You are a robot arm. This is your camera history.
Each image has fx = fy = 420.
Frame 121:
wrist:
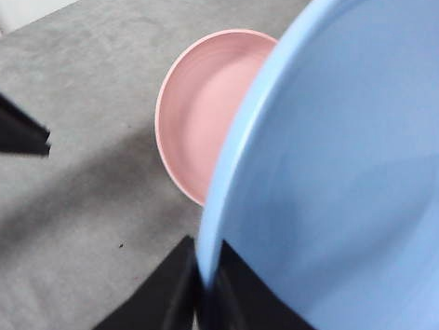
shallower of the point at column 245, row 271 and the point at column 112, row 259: the point at column 245, row 271
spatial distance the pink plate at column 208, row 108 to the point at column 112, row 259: 0.198 metres
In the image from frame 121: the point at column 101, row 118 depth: 0.588 metres
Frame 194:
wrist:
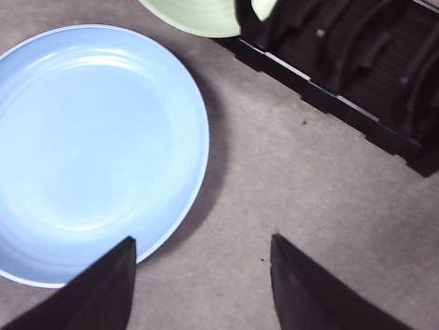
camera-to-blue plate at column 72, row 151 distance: 0.320 metres
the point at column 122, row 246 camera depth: 0.112 metres
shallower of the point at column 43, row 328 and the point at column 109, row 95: the point at column 43, row 328
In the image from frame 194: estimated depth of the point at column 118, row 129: 0.323 metres
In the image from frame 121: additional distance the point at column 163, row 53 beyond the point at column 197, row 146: 0.203 metres
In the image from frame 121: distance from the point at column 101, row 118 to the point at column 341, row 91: 0.496 metres
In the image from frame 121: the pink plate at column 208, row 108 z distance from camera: 0.469 metres
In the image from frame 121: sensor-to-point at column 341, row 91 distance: 0.139 metres
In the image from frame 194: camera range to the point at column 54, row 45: 0.330 metres
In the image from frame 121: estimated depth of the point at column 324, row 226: 0.162 metres
